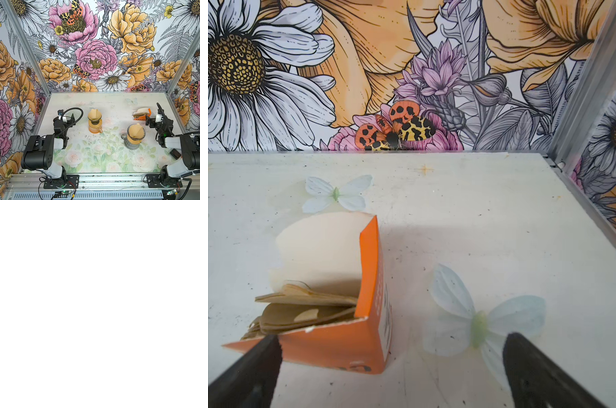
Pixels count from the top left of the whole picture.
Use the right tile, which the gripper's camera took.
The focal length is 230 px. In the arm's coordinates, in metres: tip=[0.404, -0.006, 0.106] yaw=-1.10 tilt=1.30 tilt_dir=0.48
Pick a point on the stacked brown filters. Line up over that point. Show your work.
Stacked brown filters: pixel (302, 310)
Going straight down, the gripper lands at: (396, 405)
Gap right in the picture ~ -0.050 m
Gap up in the picture ~ 0.027 m
Picture right, in the arm's axes = (cos(yaw), sin(yaw)) = (cos(-1.10), sin(-1.10)) = (0.454, -0.891)
Picture up, in the arm's axes = (-sin(yaw), cos(yaw)) = (0.891, 0.454)
Move = gap right * picture right + gap up * picture up = -0.050 * (0.454, -0.891) + 0.027 * (0.891, 0.454) = (0.001, 0.057) m
New position = tip + move = (0.404, -0.006) + (0.001, 0.057) = (0.405, 0.051) m
Distance to move = sqrt(0.001**2 + 0.057**2) = 0.057 m
Lined up already (within 0.02 m)? 0.057 >= 0.02, so no
